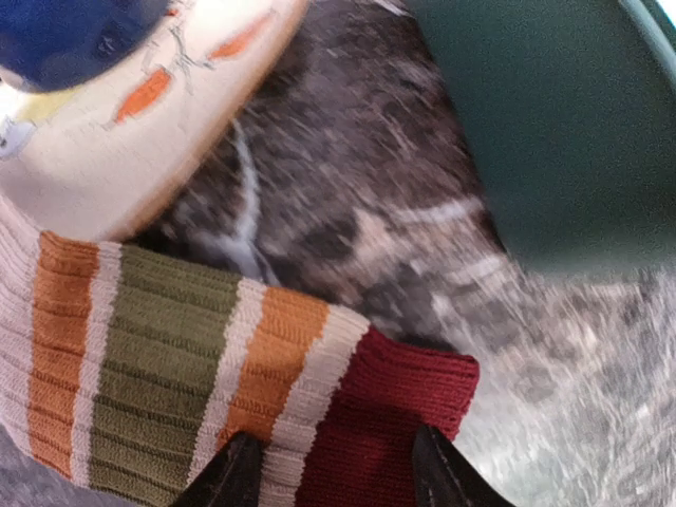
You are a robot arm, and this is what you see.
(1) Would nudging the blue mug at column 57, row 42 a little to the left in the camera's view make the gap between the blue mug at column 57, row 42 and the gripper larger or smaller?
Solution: larger
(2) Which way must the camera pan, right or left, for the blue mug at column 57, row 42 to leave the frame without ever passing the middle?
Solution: right
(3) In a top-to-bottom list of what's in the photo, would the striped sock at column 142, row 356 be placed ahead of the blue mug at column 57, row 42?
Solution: no
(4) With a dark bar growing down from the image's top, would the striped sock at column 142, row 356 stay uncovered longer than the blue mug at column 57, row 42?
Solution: yes
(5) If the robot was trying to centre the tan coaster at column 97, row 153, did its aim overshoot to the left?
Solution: no
